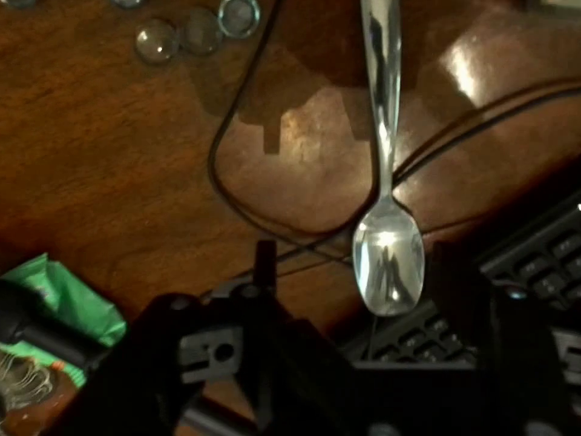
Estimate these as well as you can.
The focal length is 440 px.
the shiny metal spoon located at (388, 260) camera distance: 24 centimetres
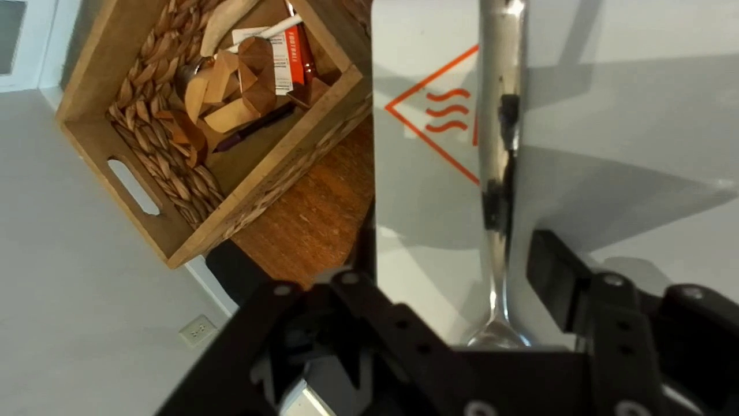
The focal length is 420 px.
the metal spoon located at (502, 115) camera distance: 15 centimetres
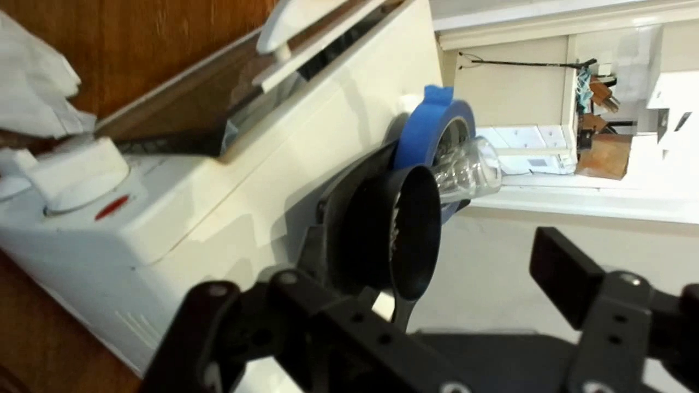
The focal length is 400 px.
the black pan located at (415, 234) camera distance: 30 centimetres
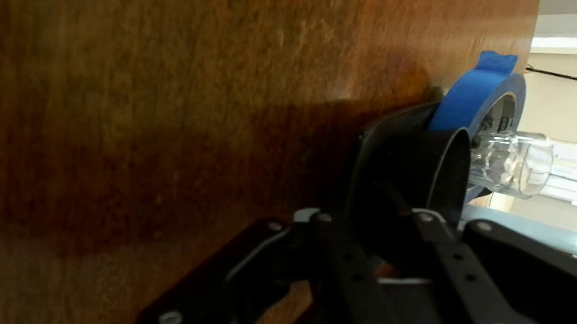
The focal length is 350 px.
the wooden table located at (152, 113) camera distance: 11 centimetres
